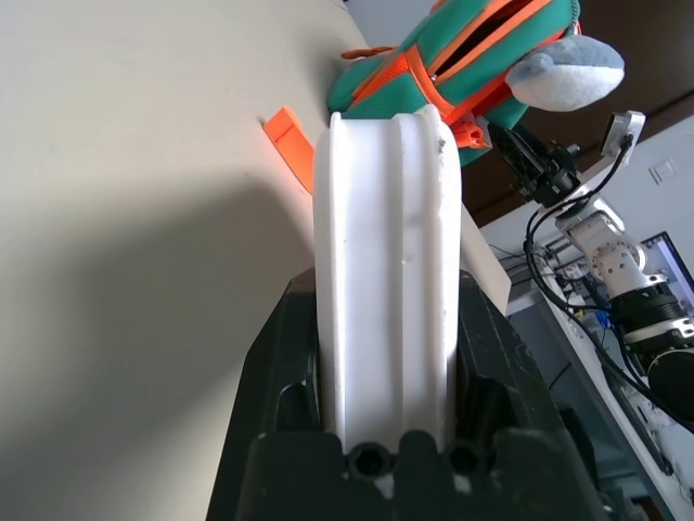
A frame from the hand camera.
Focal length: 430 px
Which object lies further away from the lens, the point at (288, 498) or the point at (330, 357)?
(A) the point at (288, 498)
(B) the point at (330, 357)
(B)
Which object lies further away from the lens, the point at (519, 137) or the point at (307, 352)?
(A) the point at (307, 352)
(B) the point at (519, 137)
(B)
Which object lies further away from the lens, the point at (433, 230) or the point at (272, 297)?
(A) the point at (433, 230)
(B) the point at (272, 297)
(B)
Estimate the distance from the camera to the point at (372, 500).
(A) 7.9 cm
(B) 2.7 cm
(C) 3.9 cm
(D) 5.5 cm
(D)
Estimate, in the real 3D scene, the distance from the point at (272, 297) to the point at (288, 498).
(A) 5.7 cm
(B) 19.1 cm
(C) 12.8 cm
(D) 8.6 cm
(B)
